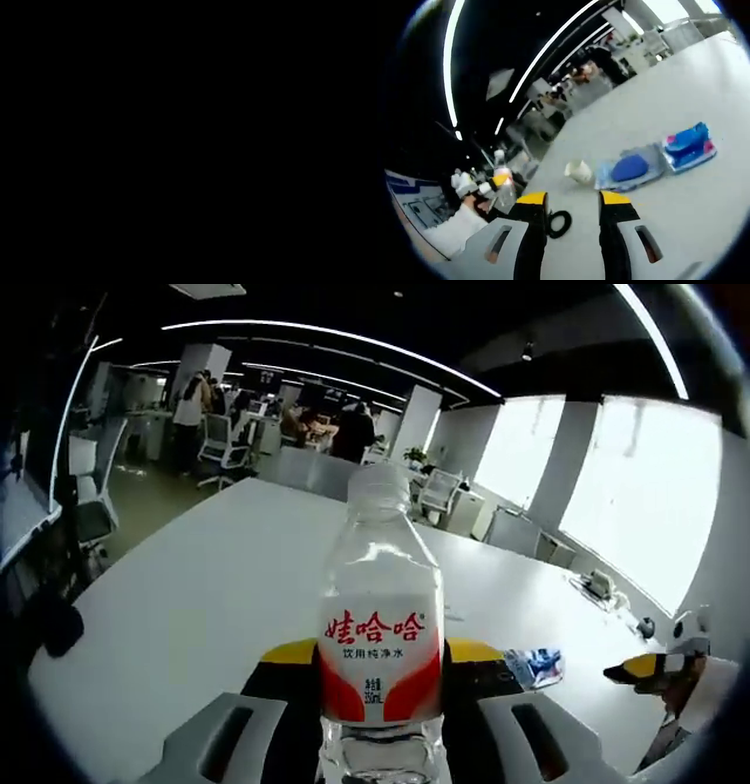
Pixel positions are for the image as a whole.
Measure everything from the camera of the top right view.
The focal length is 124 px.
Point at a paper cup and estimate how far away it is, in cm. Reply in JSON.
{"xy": [580, 171], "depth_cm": 35.5}
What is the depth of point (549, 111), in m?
3.521
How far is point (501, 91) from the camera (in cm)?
329.2
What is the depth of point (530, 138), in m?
4.939
